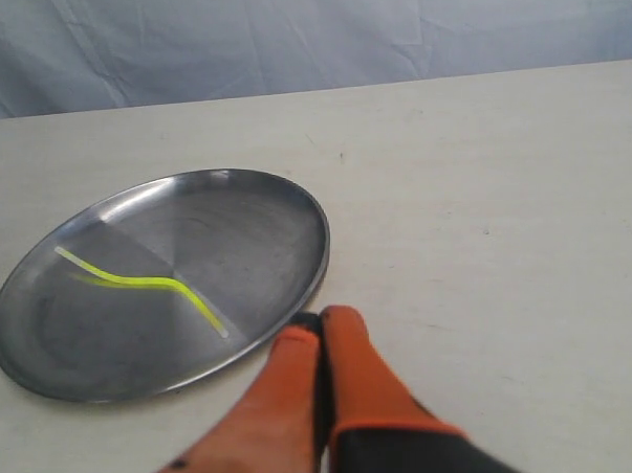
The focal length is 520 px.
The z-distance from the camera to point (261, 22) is 0.765 meters.
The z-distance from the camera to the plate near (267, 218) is 0.462 meters.
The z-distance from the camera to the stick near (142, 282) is 0.420 meters.
